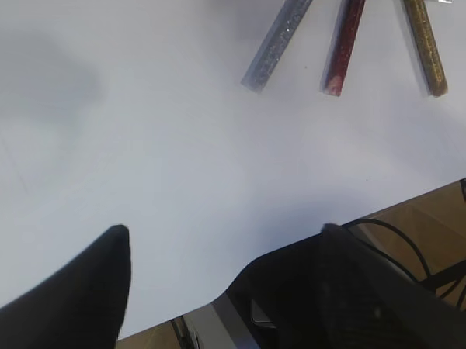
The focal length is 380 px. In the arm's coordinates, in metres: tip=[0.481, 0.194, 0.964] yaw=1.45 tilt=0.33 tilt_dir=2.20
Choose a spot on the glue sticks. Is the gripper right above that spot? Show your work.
Glue sticks: pixel (346, 35)
Where the gripper would land: (161, 155)
Error right in the picture ≈ 0.158 m
Error up in the picture ≈ 0.101 m
Picture right, in the arm's axes = (cos(yaw), sin(yaw)) = (cos(1.45), sin(1.45)) = (0.121, 0.993)
Picture up, in the arm's axes = (-sin(yaw), cos(yaw)) = (-0.993, 0.121)
Move = error right × picture right + error up × picture up = 0.158 × (0.121, 0.993) + 0.101 × (-0.993, 0.121) = (-0.081, 0.169) m
New position = tip + move = (0.481, 0.194) + (-0.081, 0.169) = (0.400, 0.363) m
Length of the move = √((-0.081)² + 0.169²) = 0.187 m
Lined up (within 0.02 m)? 0.187 ≥ 0.02, so no
